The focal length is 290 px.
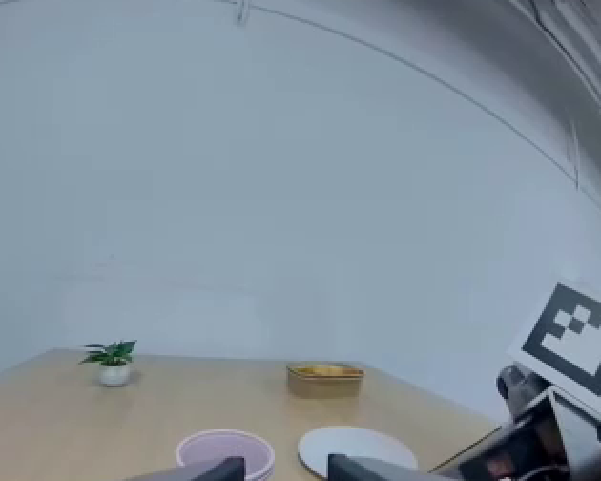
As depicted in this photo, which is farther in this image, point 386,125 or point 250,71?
point 386,125

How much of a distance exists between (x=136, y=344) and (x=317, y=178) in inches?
33.07

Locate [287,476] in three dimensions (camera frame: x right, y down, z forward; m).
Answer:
(-0.011, 0.257, 0.247)

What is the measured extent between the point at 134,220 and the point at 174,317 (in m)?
0.34

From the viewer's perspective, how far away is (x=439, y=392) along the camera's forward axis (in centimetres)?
112.3

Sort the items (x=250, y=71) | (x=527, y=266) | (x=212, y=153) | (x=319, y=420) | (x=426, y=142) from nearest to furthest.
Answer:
(x=319, y=420) < (x=212, y=153) < (x=250, y=71) < (x=426, y=142) < (x=527, y=266)

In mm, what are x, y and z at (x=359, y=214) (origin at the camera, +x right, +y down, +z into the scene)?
(224, -101, 1117)

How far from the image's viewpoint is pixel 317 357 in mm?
952

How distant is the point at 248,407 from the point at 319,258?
647 millimetres

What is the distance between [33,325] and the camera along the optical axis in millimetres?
662

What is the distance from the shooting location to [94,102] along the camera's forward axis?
0.86m

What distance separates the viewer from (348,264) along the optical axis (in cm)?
106.2

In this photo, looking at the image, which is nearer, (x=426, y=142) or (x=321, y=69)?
(x=321, y=69)

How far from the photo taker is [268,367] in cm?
76.2

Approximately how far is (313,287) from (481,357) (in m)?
1.00

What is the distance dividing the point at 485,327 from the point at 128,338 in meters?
1.58

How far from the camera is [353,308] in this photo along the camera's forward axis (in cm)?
103.7

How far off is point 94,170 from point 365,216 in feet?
3.15

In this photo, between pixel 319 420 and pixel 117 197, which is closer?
pixel 319 420

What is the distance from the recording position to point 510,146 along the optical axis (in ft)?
5.30

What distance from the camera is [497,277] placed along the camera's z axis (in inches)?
54.20

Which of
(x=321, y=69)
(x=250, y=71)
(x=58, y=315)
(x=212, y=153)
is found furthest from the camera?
(x=321, y=69)

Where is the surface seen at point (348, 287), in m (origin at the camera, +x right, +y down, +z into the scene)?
(0.176, 0.167, 1.044)
